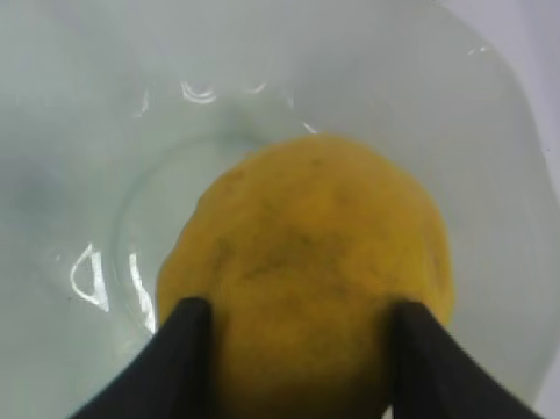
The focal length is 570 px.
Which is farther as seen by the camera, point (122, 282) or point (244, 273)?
point (122, 282)

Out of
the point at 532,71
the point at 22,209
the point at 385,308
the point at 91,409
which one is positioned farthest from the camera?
the point at 532,71

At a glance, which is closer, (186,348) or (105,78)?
(186,348)

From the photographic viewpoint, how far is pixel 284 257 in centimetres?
11.0

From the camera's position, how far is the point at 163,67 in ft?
0.704

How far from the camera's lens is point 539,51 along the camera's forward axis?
246 mm

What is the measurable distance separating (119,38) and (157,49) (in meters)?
0.014

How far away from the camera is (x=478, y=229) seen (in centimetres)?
22.3

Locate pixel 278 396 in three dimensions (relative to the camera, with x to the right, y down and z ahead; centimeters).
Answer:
(0.0, 3.1, 9.7)

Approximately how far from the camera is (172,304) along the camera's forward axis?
130 millimetres

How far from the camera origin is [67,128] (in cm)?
21.0

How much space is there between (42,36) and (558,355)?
0.746 ft

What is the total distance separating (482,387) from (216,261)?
56 mm

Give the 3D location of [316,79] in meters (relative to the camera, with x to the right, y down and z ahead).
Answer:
(0.014, -0.050, 0.219)

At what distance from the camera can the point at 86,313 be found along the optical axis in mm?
216

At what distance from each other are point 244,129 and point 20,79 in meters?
0.080

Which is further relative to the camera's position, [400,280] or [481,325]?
[481,325]

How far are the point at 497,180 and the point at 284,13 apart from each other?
0.344ft

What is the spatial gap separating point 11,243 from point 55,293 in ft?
0.079

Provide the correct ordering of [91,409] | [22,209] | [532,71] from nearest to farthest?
[91,409] → [22,209] → [532,71]

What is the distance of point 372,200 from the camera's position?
124 millimetres

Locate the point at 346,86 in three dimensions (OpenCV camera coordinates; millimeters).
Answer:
(26, -48, 219)

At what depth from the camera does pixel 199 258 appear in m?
0.125
